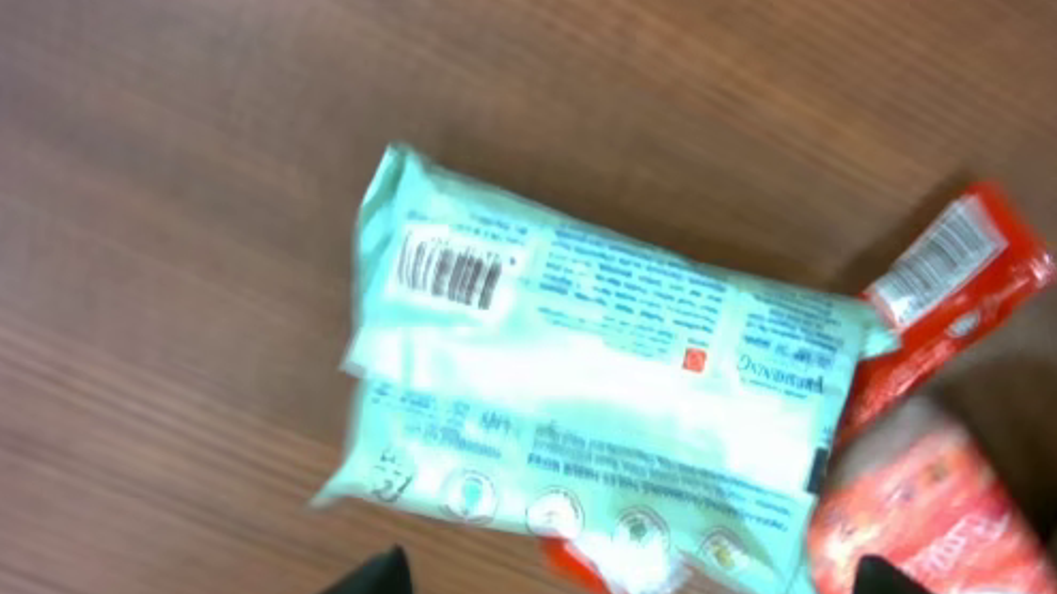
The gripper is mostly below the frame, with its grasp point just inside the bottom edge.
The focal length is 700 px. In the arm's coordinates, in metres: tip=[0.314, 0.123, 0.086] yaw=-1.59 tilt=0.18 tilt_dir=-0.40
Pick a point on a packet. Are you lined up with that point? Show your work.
Packet: pixel (592, 379)
Where the gripper would land: (612, 418)
Gap right in the picture ~ -0.004 m
Gap up in the picture ~ 0.009 m
Picture right, in the arm's axes = (cos(yaw), sin(yaw)) = (cos(-1.59), sin(-1.59)) = (-0.019, -1.000)
Picture up, in the arm's axes = (-sin(yaw), cos(yaw)) = (1.000, -0.019)
Move = gap right * picture right + gap up * picture up = -0.004 * (-0.019, -1.000) + 0.009 * (1.000, -0.019) = (0.009, 0.004) m
Target = tip + move = (0.314, 0.123) + (0.009, 0.004) = (0.323, 0.127) m
Distance to move = sqrt(0.009**2 + 0.004**2) = 0.010 m
Lined up (within 0.02 m)? 0.010 < 0.02, so yes
